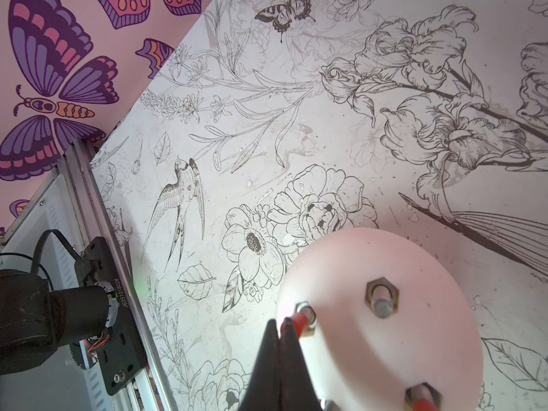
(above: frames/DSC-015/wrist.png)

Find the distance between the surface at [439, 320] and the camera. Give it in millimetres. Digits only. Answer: 106
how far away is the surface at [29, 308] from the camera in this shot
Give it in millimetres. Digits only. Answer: 239
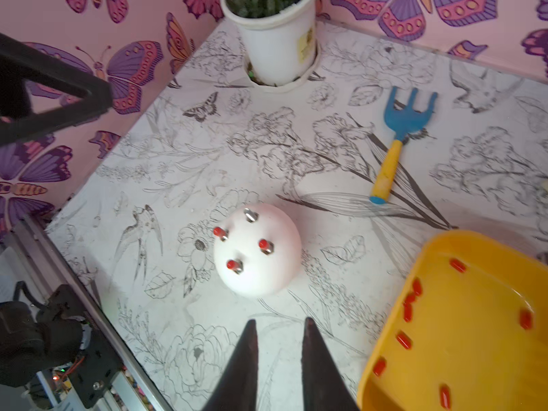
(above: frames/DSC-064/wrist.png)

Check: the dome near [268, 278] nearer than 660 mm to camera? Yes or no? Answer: Yes
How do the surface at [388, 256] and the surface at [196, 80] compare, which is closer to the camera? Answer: surface at [388, 256]
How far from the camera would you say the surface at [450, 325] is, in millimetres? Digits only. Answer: 292
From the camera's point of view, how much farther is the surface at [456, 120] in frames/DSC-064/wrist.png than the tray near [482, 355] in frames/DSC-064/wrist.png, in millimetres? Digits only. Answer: 98
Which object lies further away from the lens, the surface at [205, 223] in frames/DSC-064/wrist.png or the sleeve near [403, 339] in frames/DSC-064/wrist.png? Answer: surface at [205, 223] in frames/DSC-064/wrist.png
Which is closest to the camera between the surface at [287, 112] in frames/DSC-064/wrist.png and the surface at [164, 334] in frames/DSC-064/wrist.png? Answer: surface at [164, 334] in frames/DSC-064/wrist.png
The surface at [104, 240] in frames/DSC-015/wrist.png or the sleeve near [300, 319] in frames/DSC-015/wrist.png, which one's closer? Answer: sleeve near [300, 319] in frames/DSC-015/wrist.png
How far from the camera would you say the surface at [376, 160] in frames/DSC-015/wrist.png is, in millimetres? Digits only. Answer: 222
